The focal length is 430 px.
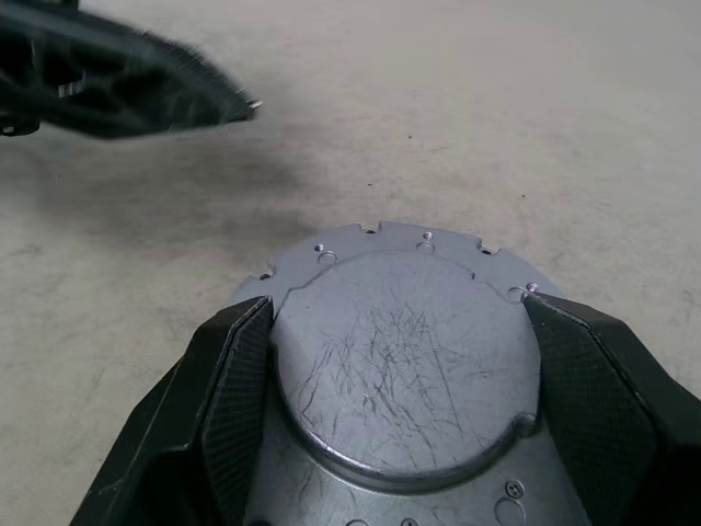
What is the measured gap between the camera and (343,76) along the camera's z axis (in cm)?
24.4

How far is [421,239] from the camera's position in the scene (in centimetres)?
11.6

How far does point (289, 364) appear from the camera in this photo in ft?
0.298

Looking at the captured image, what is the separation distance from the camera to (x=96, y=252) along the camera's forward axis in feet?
0.495

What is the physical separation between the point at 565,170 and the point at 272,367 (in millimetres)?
159

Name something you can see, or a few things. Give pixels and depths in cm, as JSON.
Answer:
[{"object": "lid", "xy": [401, 367], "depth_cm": 8.9}]

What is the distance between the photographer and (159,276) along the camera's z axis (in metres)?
0.144

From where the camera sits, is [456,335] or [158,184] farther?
[158,184]

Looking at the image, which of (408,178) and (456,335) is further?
(408,178)

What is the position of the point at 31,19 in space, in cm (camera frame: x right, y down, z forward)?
(-7.2, -5.6, 9.8)

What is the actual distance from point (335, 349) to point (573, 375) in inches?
1.80

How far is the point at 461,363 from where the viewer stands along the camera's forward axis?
0.089 m

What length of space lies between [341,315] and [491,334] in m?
0.033

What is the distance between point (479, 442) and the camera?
79 mm

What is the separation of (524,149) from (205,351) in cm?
17.7

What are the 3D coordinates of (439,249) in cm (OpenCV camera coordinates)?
(2.5, -0.4, 11.4)

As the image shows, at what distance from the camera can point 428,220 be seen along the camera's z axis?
167mm

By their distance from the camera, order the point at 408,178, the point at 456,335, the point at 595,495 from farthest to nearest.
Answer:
1. the point at 408,178
2. the point at 456,335
3. the point at 595,495
